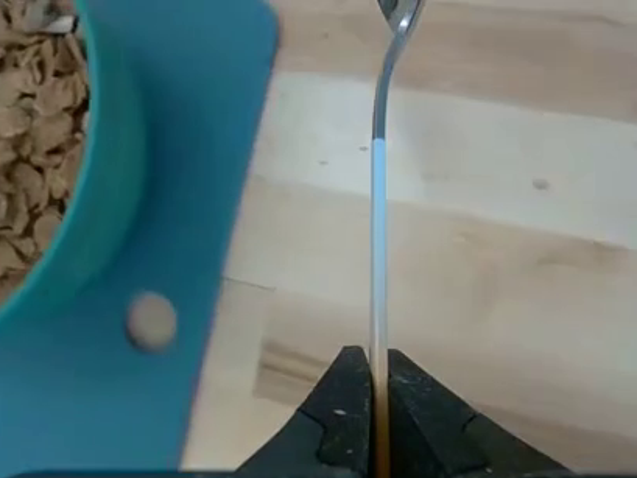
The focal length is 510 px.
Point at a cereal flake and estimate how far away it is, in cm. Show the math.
Pixel: (150, 318)
Edge pixels: (151, 291), (151, 351)
Span in pixels = 351 - 291 = 60 px
Real span ≈ 2.5 cm
Depth = focal length · real span / span in pixels = 510 · 2.5 / 60 = 21.2 cm
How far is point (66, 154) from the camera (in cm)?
18.7
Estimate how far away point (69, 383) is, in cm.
22.2
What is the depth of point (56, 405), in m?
0.223
